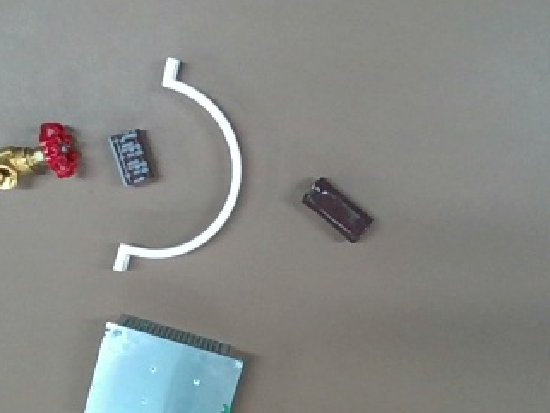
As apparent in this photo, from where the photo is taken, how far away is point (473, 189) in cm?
62.3

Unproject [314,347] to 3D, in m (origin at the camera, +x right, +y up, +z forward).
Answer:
(0.037, -0.135, 0.635)

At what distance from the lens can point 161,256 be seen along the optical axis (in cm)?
60.3

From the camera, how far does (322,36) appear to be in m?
0.606

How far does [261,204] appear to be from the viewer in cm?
62.0

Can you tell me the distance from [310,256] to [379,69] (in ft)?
0.591

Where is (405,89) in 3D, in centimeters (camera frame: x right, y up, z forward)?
(11.6, 10.4, 61.3)

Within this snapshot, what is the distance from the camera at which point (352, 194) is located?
621 mm

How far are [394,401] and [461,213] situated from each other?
19.1cm

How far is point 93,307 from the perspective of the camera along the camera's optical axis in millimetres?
626

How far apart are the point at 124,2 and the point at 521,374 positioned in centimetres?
50.8

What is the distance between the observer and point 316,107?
2.009 feet

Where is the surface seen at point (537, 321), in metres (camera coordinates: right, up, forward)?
(0.246, -0.109, 0.637)

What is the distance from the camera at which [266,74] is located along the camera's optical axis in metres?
0.608

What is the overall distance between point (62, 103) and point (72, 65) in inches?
1.40

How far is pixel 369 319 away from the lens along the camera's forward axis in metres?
0.633

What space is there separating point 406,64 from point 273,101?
12.4 cm

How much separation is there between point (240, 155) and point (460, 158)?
0.200 m
